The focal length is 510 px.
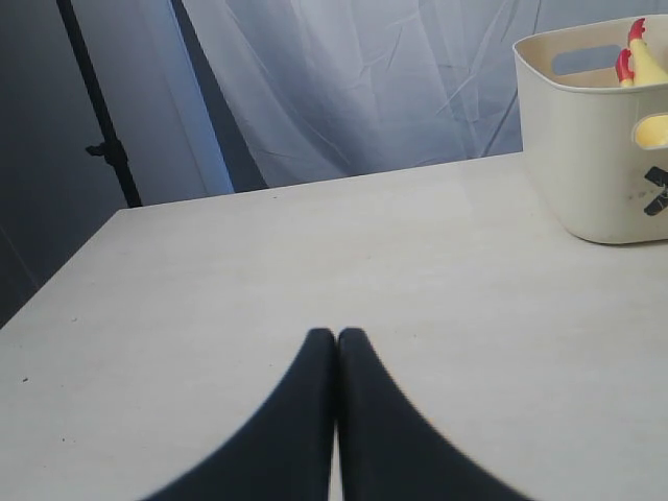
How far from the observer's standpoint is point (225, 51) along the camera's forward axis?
0.88m

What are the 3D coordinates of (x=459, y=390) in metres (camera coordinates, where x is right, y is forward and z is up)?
(0.086, 0.349, -0.110)

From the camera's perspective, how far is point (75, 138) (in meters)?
1.11

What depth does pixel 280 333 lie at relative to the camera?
0.44m

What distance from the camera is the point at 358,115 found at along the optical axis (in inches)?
33.35

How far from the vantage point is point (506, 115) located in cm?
79.0

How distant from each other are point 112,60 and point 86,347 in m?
0.72

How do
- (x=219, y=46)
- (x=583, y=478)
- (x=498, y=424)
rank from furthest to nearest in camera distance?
(x=219, y=46), (x=498, y=424), (x=583, y=478)

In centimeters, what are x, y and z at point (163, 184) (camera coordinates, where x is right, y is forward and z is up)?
(-38.0, 115.7, 9.7)

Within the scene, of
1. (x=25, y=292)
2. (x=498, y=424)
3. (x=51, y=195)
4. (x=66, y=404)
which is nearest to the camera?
(x=498, y=424)

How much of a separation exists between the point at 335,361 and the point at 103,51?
1075 millimetres

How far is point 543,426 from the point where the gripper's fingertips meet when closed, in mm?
248

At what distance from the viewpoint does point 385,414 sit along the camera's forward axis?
0.08 m

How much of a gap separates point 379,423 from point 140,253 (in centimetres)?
59.4

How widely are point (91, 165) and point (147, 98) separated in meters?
0.22

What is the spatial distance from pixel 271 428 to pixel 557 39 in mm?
620

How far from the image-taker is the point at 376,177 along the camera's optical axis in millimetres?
683

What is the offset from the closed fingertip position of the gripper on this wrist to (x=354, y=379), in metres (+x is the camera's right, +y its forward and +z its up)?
(0.002, -0.028, 0.005)

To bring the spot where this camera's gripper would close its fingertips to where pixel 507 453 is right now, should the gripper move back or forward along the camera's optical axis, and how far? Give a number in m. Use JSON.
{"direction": "forward", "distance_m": 0.184}

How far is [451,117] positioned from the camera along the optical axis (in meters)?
0.81

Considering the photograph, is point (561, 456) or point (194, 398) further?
point (194, 398)

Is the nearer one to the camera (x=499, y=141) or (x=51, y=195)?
(x=499, y=141)

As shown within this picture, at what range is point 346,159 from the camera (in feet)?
3.12

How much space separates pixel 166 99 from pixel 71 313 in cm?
62.9

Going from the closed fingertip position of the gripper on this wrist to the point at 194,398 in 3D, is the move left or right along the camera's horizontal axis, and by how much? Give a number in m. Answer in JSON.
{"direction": "left", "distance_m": 0.106}

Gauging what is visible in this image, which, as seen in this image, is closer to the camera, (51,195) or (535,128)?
(535,128)

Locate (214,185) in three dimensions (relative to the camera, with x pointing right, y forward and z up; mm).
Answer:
(-261, 1135, 93)
